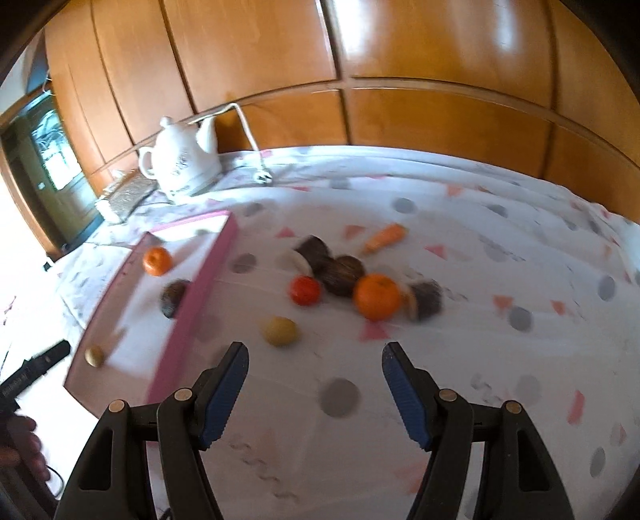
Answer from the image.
Query: Point (509,207) or point (237,218), which one's closer? Reply in plain English.
Result: Out of point (237,218) and point (509,207), closest to the camera is point (509,207).
Query: Of the two, point (477,235) and point (379,281), which one is farther back? Reply in plain English.
Result: For point (477,235) versus point (379,281), the deeper object is point (477,235).
Query: depth of point (483,346)
I need it in cm. Reply in plain English.
Result: The photo places point (483,346) at a depth of 17.0 cm.
Query: How far into the scene is point (268,244), counting from the camera in cm? Reply in plain English.
Result: Seen from the camera, point (268,244) lies at a depth of 29.7 cm.
Query: depth from camera for point (361,367)
I need it in cm. Reply in plain English.
Result: Along the camera's viewing axis, point (361,367) is 18.2 cm out.
